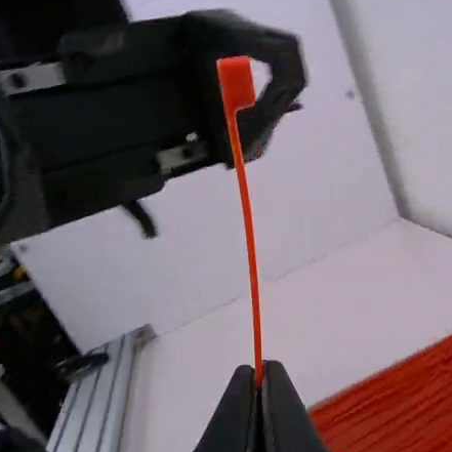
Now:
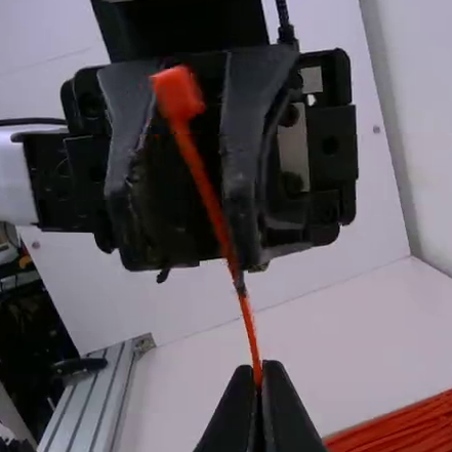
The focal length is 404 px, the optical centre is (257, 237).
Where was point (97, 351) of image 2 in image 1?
[99, 347]
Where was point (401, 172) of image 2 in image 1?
[380, 135]
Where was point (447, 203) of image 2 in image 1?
[428, 159]
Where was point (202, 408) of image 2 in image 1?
[206, 388]
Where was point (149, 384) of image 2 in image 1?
[152, 373]
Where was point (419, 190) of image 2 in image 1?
[400, 150]
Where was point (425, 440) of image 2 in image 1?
[425, 388]
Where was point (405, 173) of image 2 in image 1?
[384, 136]
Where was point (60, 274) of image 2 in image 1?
[52, 274]
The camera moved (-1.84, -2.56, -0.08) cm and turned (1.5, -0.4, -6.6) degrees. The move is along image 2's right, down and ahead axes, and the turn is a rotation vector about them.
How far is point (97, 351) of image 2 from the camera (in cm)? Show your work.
In image 1: (99, 347)
Lens distortion: small
With the camera's turn undone = (99, 347) rotated by (-1.5, 0.4, 6.6) degrees = (89, 339)
Parallax in y = 339 - 351 = -12 px
Pixels from centre = 339 - 237 = 102 px
Depth = (focal length · move down - pixels from centre · move ahead) / parallax = (404 · (-2.56) - 102 · (-0.08)) / (-12) = (-1034.24 - (-8.16)) / (-12) = -1026.08 / (-12) = 85.5 cm
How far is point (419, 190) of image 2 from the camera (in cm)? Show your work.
In image 1: (400, 150)
Lens distortion: small
With the camera's turn undone = (400, 150) rotated by (-1.5, 0.4, 6.6) degrees = (411, 178)
Parallax in y = 178 - 190 = -12 px
Pixels from centre = 178 - 237 = -59 px
Depth = (focal length · move down - pixels from centre · move ahead) / parallax = (404 · (-2.56) - (-59) · (-0.08)) / (-12) = (-1034.24 - 4.72) / (-12) = -1038.96 / (-12) = 86.6 cm
